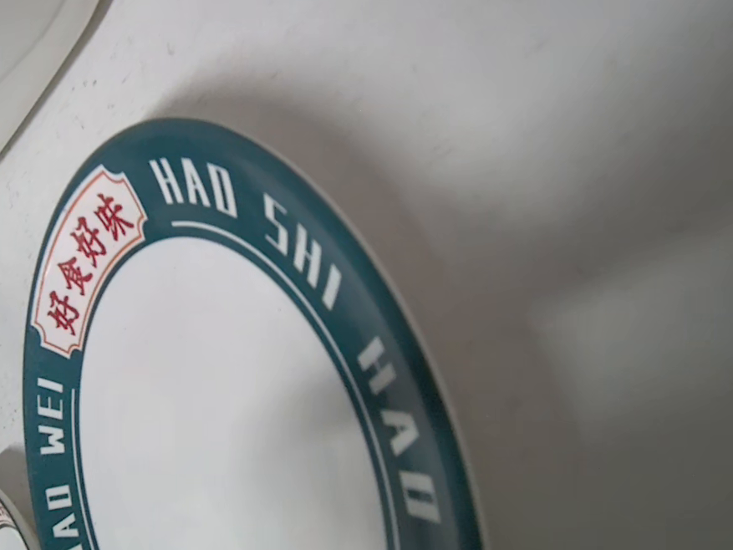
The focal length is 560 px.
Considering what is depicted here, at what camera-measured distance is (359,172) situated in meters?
0.114

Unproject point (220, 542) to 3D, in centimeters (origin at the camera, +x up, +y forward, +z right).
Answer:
(-6.9, 14.3, -4.0)

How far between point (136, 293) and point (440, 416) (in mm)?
109

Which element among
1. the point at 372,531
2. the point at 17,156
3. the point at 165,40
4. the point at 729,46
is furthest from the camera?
the point at 17,156

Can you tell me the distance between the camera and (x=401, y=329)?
0.089m

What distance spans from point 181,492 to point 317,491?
5.5 centimetres

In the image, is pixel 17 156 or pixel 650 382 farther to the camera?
pixel 17 156

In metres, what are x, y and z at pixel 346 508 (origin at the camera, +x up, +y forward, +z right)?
(-0.047, 0.117, -0.005)

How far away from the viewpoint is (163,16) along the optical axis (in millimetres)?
153

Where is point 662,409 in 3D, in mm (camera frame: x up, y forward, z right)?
(-18, 85, 39)

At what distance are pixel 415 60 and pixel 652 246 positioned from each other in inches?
1.83

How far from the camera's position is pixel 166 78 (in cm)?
15.4

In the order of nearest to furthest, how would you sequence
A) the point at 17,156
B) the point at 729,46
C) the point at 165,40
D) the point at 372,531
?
1. the point at 729,46
2. the point at 372,531
3. the point at 165,40
4. the point at 17,156

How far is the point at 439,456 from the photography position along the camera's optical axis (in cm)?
8.7

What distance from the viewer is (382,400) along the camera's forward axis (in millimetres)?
100

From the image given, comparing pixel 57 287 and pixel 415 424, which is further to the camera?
pixel 57 287

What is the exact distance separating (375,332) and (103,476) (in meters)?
0.138

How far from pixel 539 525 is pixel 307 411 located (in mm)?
50

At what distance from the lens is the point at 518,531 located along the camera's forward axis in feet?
0.321

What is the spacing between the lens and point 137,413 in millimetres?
168

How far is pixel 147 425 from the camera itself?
16.5 centimetres
